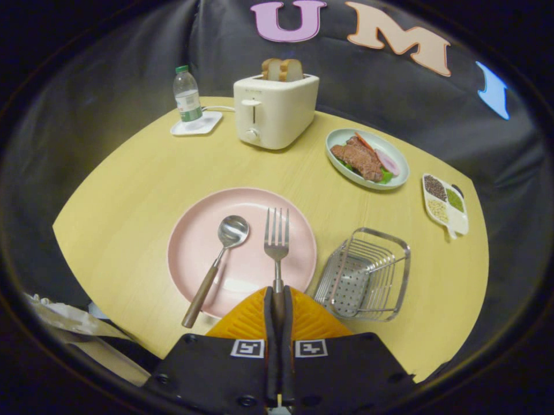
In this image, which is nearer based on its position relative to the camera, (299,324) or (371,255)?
(299,324)

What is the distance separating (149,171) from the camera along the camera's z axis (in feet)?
1.215

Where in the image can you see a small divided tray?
(445, 204)

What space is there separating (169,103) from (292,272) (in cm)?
96.6

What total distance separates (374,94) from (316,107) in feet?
0.741

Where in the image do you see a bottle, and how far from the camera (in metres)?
[187, 95], 0.353 metres

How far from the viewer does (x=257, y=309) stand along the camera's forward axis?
0.334 feet

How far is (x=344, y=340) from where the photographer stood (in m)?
0.059

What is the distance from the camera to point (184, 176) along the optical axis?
0.358 metres

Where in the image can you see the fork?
(276, 245)

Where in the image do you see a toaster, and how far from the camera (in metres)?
(272, 109), 0.300 metres

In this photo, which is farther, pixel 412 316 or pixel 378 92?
pixel 378 92

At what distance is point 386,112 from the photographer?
1.539 feet

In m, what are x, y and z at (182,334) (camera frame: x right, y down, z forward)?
(-0.141, 0.210, 0.188)

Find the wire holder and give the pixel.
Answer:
(367,274)

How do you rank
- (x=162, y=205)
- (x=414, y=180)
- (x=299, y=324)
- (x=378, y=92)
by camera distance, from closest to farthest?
1. (x=299, y=324)
2. (x=162, y=205)
3. (x=414, y=180)
4. (x=378, y=92)

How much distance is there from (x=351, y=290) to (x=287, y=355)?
0.203 m

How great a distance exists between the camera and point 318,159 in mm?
388

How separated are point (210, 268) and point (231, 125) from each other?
17.02 inches

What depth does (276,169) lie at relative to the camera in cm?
36.9

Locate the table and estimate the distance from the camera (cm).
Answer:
[139, 173], 36.8 cm

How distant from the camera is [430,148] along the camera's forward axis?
0.461m

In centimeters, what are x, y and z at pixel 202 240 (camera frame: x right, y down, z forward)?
(-11.3, 5.7, 26.9)
